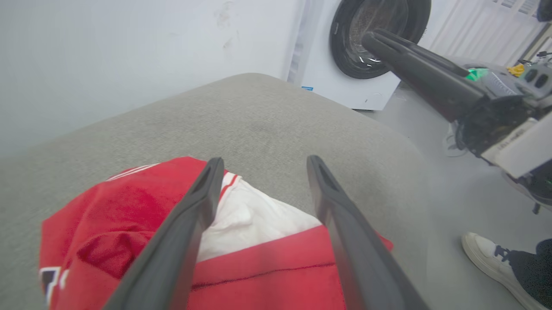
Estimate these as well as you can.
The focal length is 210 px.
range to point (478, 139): 143 mm
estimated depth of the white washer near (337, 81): 1043 mm
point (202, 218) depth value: 79 mm
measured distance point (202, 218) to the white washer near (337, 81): 1083 mm
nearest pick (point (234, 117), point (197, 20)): point (234, 117)
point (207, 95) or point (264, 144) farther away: point (207, 95)
